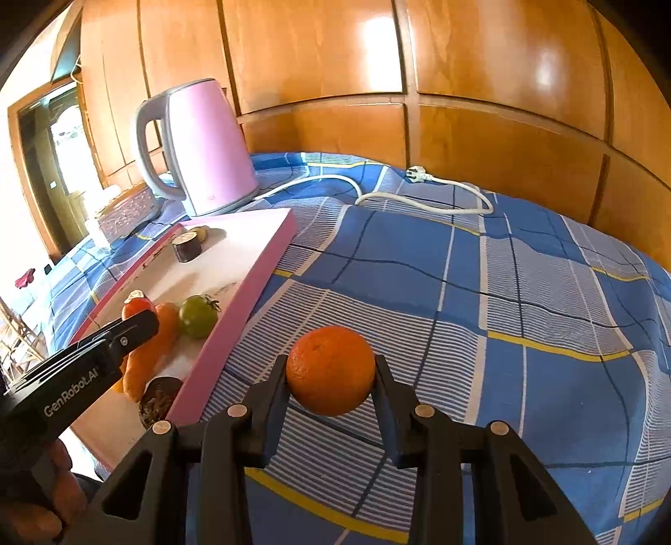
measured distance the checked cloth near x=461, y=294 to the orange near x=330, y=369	16 centimetres
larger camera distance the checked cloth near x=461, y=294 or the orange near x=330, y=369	The checked cloth
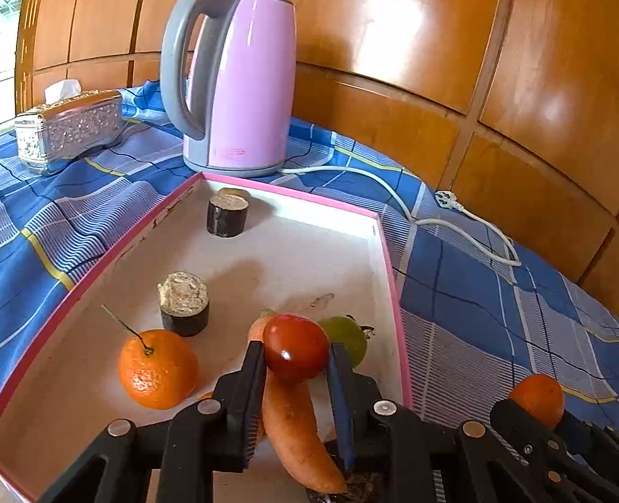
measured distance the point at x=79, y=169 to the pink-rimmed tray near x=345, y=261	38 centimetres
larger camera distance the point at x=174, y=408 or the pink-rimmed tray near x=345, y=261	The pink-rimmed tray near x=345, y=261
